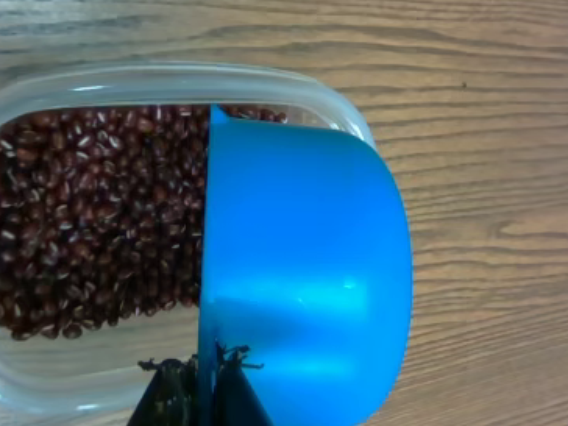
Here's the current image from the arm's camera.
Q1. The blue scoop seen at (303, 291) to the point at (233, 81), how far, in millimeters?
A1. Approximately 92 mm

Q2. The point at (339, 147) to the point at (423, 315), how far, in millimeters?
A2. Approximately 252 mm

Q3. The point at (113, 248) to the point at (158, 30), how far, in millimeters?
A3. Approximately 99 mm

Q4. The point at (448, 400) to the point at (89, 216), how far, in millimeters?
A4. Approximately 303 mm

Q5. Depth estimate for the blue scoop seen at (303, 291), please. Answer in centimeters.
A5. Approximately 10 cm

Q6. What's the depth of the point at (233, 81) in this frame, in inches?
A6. Approximately 7 in

